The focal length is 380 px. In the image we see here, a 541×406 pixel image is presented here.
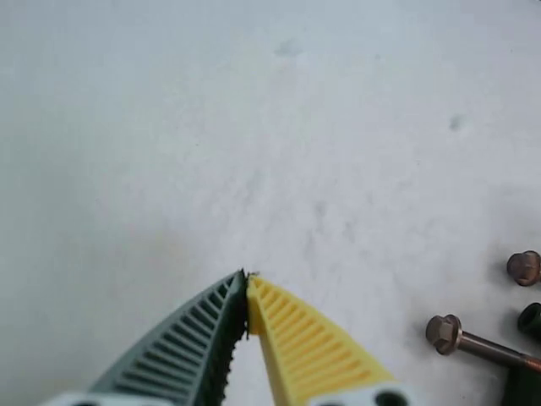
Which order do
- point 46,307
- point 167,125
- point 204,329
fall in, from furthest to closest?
point 167,125 > point 46,307 > point 204,329

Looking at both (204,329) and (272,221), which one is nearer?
(204,329)

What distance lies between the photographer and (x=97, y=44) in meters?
0.29

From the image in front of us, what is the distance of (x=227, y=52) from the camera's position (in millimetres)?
292

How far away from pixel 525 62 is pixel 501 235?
0.17m

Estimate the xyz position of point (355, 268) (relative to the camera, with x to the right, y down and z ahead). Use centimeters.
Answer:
(4.6, 3.5, 21.2)

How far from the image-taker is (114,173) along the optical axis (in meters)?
0.23

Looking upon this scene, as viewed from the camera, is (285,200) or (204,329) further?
(285,200)

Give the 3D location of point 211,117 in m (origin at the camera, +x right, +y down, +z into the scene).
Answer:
(-0.040, -0.059, 0.256)

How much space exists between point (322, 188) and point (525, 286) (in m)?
0.12

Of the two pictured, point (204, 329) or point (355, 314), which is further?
point (355, 314)

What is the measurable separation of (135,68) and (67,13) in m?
0.09

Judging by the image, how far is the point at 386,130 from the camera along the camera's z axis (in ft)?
0.87

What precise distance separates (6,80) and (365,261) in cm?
26.5

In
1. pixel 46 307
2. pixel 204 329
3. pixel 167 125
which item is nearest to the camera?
pixel 204 329

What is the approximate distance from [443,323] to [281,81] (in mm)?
190

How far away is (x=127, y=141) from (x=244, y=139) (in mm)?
74

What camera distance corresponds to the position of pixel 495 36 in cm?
32.6

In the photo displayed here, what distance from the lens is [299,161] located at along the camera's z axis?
24.3 cm

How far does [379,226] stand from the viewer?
227 mm

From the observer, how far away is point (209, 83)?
0.27 meters

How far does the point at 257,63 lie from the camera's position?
286 millimetres

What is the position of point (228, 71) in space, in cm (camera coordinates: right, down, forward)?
(-3.2, -9.9, 28.1)
